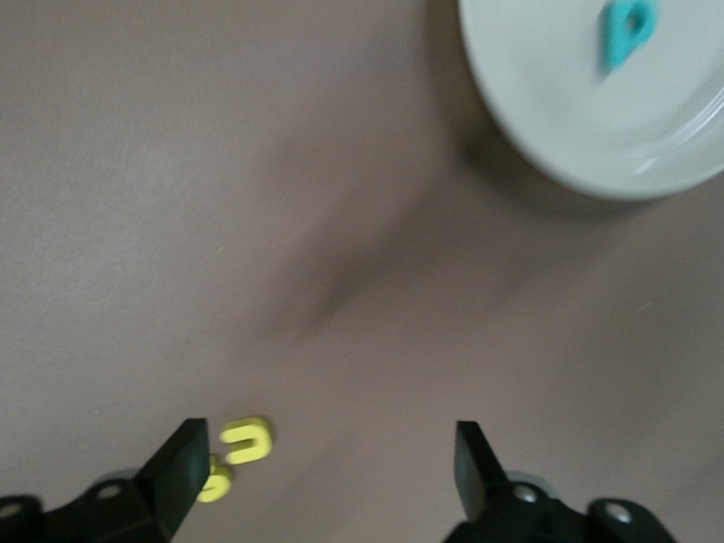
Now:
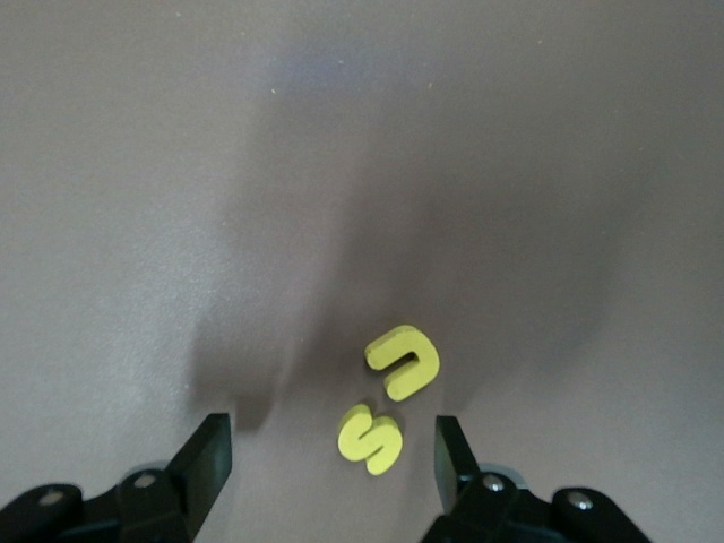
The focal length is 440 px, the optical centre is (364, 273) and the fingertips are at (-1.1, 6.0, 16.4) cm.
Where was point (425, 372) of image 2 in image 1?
[257, 452]
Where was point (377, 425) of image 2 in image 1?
[215, 473]
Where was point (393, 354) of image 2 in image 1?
[240, 436]
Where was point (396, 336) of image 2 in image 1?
[247, 426]
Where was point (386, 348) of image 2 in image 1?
[237, 431]
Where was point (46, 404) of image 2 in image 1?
out of view
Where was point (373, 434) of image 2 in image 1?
[210, 478]
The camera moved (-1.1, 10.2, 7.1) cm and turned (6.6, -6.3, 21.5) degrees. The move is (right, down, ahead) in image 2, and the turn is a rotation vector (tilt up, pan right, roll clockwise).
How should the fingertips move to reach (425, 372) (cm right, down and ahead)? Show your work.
Match in image 1: (257, 452)
Lens distortion: small
With the camera's turn undone = (257, 452) rotated by (-6.6, 6.3, -21.5) degrees = (387, 530)
Shift in y = 530 - 372 = 158 px
Pixels from centre = 530 - 273 = 257 px
Depth = (focal length × move down - pixels from centre × move ahead) / shift = (440 × 10.2 - 257 × 7.1) / 158 = (4488 - 1824.7) / 158 = 2663.3 / 158 = 16.9 cm
Right of the camera = (x - centre x) × depth / focal length = (425 - 364) × 16.9 / 440 = 2.3 cm
Down from the camera = (y - centre y) × depth / focal length = (372 - 273) × 16.9 / 440 = 3.8 cm
Offset = (right, down, depth) - fingertips = (2.3, 3.8, 16.9) - (-1.1, 6.0, 16.4) = (3.4, -2.2, 0.5) cm
Is that point where the fingertips would close? no
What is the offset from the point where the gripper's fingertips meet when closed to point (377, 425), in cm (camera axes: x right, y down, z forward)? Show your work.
Match in image 1: (215, 473)
Lens distortion: small
With the camera's turn undone = (215, 473) rotated by (-6.6, 6.3, -21.5) degrees = (354, 566)
Shift in y = 566 - 425 = 141 px
Pixels from centre = 566 - 273 = 293 px
Depth = (focal length × move down - pixels from centre × move ahead) / shift = (440 × 10.2 - 293 × 7.1) / 141 = (4488 - 2080.3) / 141 = 2407.7 / 141 = 17.1 cm
Right of the camera = (x - centre x) × depth / focal length = (377 - 364) × 17.1 / 440 = 0.5 cm
Down from the camera = (y - centre y) × depth / focal length = (425 - 273) × 17.1 / 440 = 5.9 cm
Offset = (right, down, depth) - fingertips = (0.5, 5.9, 17.1) - (-1.1, 6.0, 16.4) = (1.6, -0.1, 0.7) cm
Is that point where the fingertips would close? maybe
